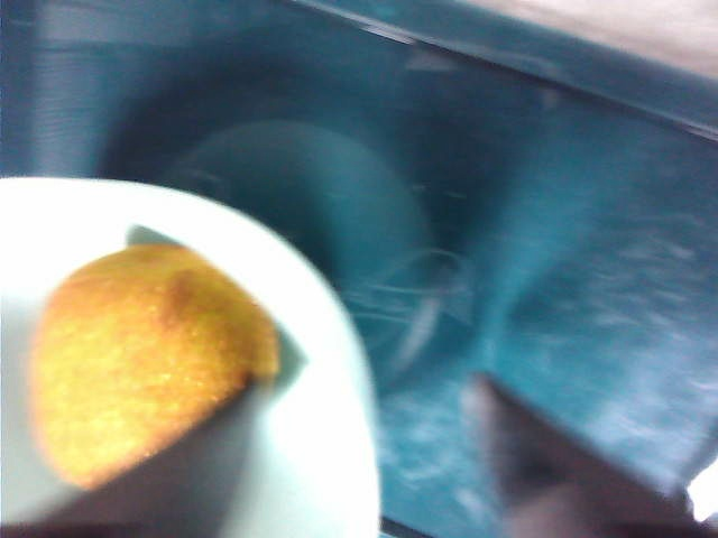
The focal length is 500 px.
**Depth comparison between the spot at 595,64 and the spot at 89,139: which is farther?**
Between the spot at 595,64 and the spot at 89,139, the greater distance from the camera belongs to the spot at 89,139.

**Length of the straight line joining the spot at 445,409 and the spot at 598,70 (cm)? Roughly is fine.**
The distance separating the spot at 445,409 and the spot at 598,70 is roughly 10 centimetres.

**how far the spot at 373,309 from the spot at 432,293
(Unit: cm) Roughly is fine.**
Straight-line distance, the spot at 373,309 to the spot at 432,293: 2 centimetres.

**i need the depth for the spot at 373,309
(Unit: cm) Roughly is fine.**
In this image, the depth of the spot at 373,309 is roughly 14 centimetres.

